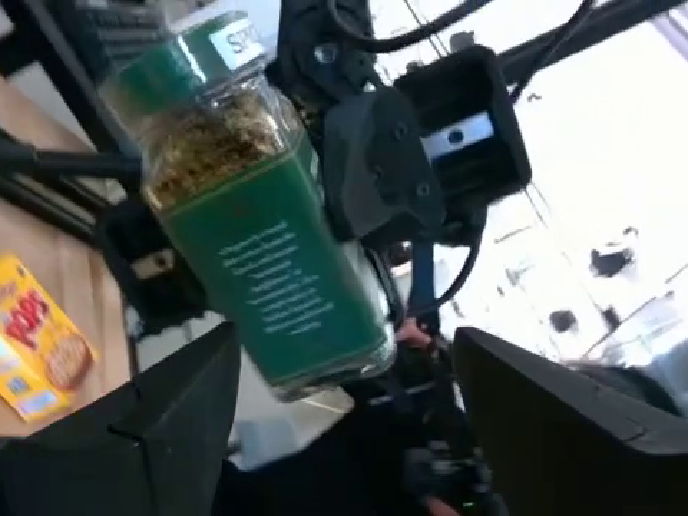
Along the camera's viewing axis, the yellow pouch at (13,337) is 342mm out.
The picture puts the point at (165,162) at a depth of 118mm.
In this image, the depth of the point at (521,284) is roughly 2825mm.
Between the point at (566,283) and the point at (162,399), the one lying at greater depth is the point at (566,283).
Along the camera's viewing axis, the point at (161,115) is 117mm out.
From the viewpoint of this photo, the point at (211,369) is 81mm away.
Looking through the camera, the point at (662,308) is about 2643mm away.
